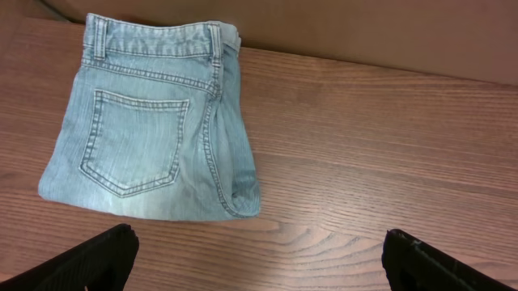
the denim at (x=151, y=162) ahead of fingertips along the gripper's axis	21.9 cm
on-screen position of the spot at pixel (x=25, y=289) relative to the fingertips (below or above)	below
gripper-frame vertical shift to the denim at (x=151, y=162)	9.2 cm down
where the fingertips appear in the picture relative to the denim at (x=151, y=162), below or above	below
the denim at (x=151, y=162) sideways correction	13.7 cm to the left
